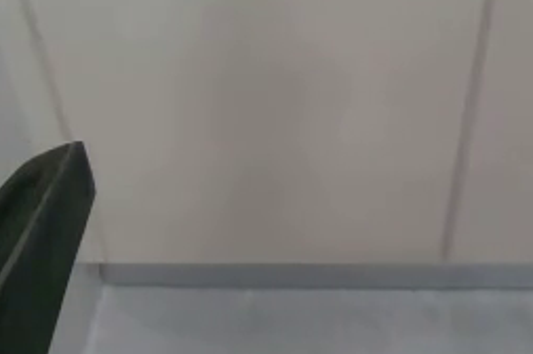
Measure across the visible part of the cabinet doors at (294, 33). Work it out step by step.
Actual size ~ 37.6 cm
Endpoints: (45, 33), (477, 33)
Size in the image = 477 - 45 = 432 px
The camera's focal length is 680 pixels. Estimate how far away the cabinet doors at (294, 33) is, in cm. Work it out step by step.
Depth = focal length * actual size / size in the image = 680 * 37.6 / 432 = 59.2 cm
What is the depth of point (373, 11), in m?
0.58
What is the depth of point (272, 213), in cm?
73.5
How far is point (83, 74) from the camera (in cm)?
61.8
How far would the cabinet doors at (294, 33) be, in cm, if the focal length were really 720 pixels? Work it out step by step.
Depth = focal length * actual size / size in the image = 720 * 37.6 / 432 = 62.7 cm
